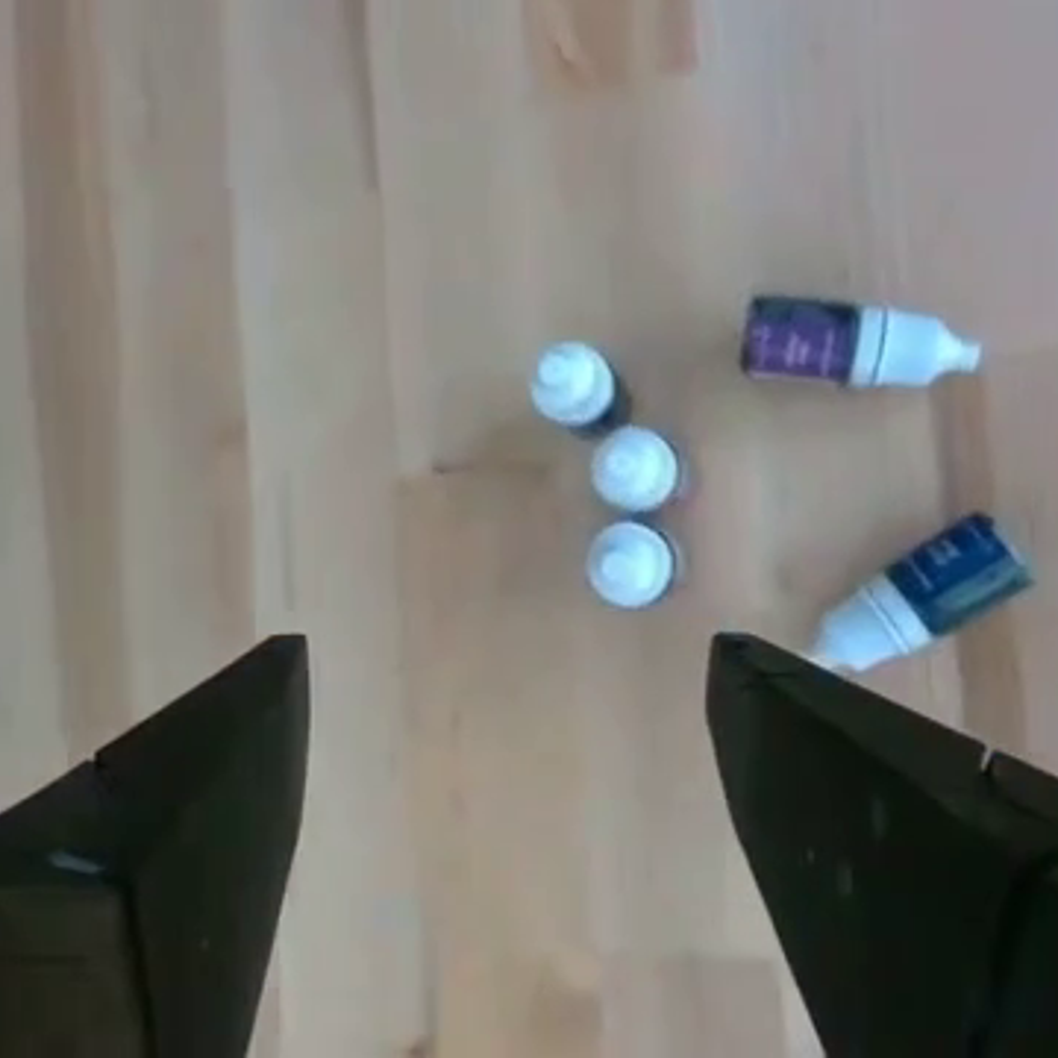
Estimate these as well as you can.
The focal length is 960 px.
Prompt: Would the small white-capped bottle @ (x=844, y=342) go between two walls 4 cm apart? (Y/N)
Response: Y

Prompt: Figure out the length of the small white-capped bottle @ (x=844, y=342). (in cm) Just the number.
Response: 4.9

Prompt: Can you measure the white cap @ (x=630, y=556) to the small white-capped bottle @ (x=844, y=342) (cm)? Just the number.
Response: 6.6

